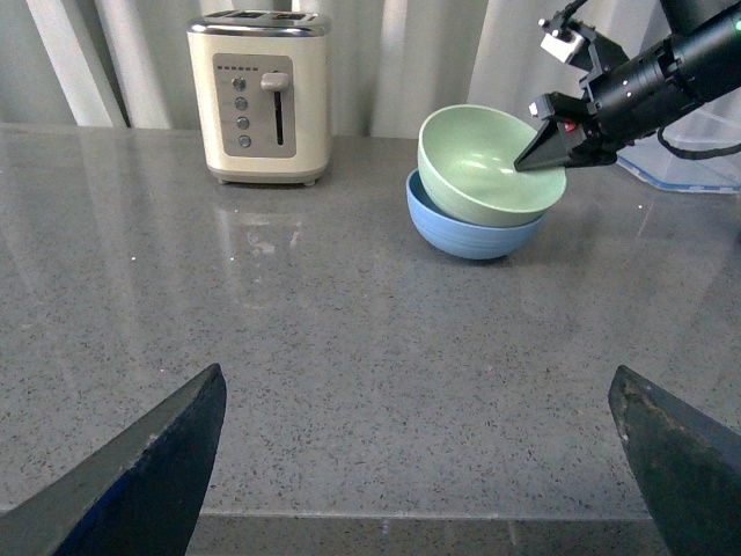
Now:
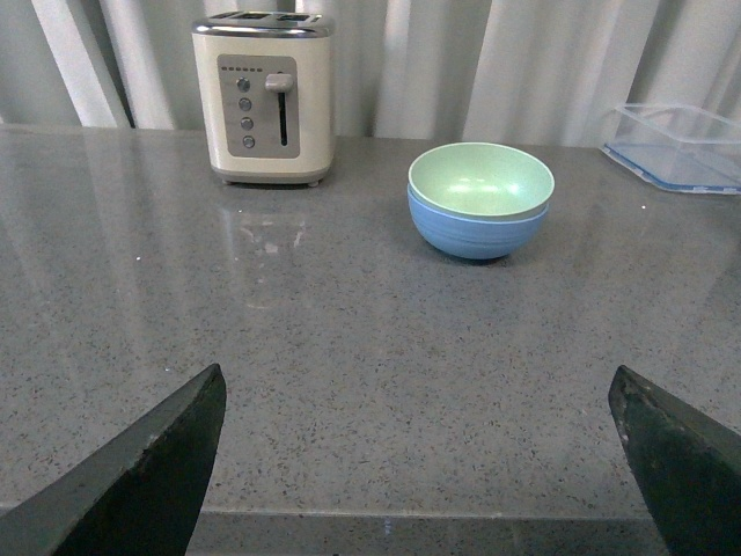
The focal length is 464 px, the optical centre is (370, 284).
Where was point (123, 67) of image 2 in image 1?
[118, 66]
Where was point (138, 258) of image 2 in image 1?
[133, 259]
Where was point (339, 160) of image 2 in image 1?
[336, 159]
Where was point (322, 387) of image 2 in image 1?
[318, 387]
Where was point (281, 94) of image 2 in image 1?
[277, 93]
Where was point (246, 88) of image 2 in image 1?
[241, 87]
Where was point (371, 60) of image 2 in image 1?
[367, 60]
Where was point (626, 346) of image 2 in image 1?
[623, 346]
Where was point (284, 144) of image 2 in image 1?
[280, 143]
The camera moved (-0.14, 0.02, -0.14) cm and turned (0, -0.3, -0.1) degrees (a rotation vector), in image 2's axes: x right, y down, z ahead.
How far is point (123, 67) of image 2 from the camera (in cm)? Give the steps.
In image 1: (118, 66)
Lens distortion: small
Without the rotation = (118, 66) rotated by (0, 0.3, 0.1) degrees = (122, 66)
Parallax in x = 122 - 123 = -1 px, too small to triangulate
Estimated depth: about 73.8 cm
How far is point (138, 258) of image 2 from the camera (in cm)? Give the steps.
In image 1: (133, 259)
Lens distortion: small
Without the rotation = (133, 259) rotated by (0, 0.3, 0.1) degrees = (136, 259)
Parallax in x = 136 - 138 = -2 px, too small to triangulate
Estimated depth: about 42.6 cm
